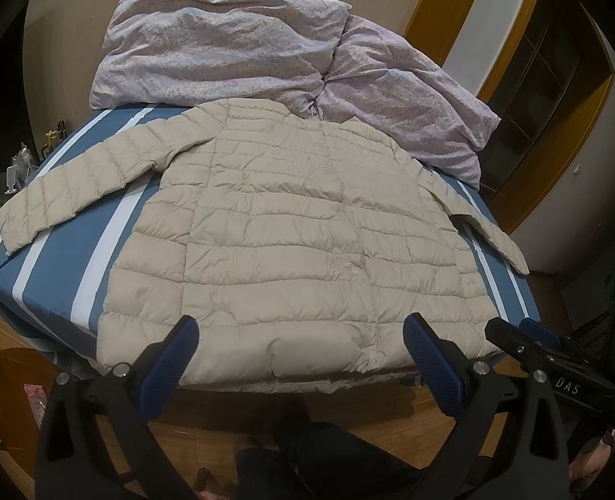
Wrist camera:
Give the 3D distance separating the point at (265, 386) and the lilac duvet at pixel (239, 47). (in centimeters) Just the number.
63.5
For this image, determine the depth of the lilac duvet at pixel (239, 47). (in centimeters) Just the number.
40.7
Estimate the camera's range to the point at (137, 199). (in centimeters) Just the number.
27.8
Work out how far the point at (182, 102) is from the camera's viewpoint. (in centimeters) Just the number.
45.1
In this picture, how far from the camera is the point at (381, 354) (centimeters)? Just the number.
23.0
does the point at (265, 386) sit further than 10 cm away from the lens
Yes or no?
yes
